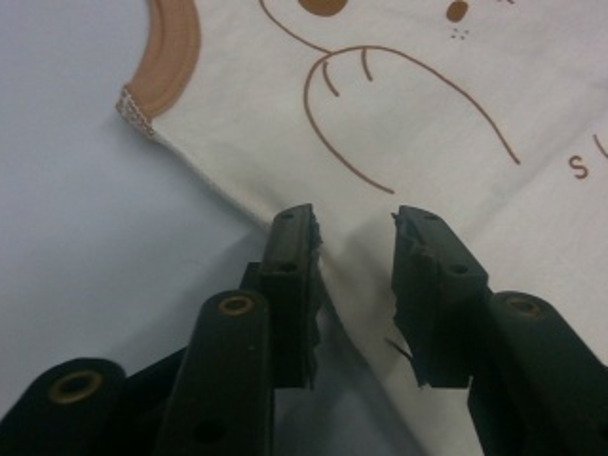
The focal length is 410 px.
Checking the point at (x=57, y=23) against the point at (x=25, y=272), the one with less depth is the point at (x=25, y=272).
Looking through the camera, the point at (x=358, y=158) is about 0.12 m away.
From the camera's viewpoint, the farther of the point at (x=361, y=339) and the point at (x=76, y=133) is the point at (x=76, y=133).
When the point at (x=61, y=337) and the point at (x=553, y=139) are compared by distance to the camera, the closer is the point at (x=61, y=337).
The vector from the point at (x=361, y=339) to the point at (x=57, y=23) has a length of 0.14 m.
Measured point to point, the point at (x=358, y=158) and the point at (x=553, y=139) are 0.07 m apart.
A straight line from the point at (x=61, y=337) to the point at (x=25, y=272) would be 0.02 m long.
